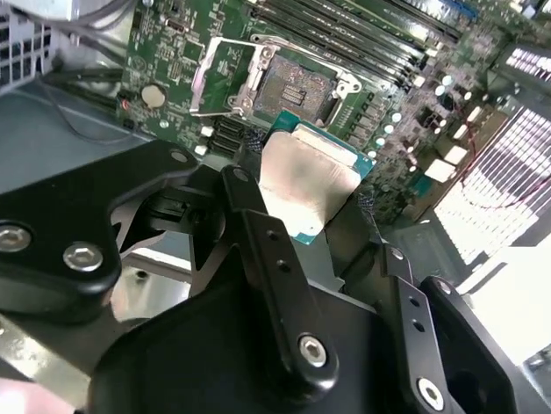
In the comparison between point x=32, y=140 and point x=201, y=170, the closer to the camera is point x=201, y=170.
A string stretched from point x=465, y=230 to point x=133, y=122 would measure 30.5cm.
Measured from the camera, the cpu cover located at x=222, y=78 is 30.0cm away.
